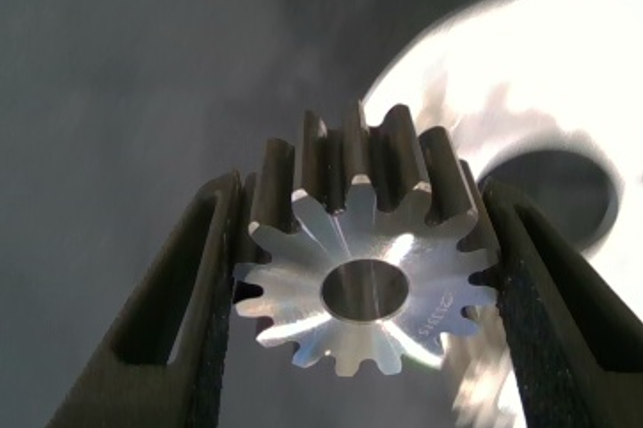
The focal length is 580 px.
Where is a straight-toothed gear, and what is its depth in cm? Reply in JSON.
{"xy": [370, 228], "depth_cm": 9.7}
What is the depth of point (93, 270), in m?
0.21
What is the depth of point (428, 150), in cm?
11.1
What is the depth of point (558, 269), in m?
0.10
